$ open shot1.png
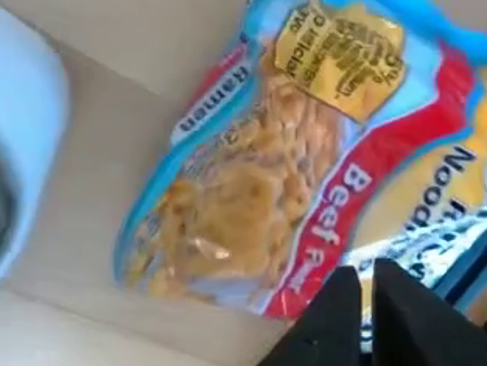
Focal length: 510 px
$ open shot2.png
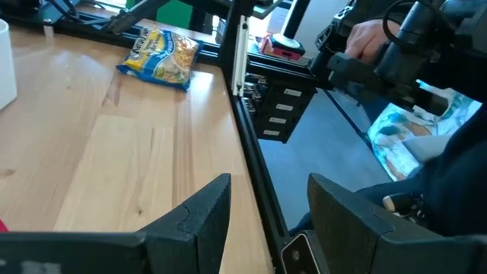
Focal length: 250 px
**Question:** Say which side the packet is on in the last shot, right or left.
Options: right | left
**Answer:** left

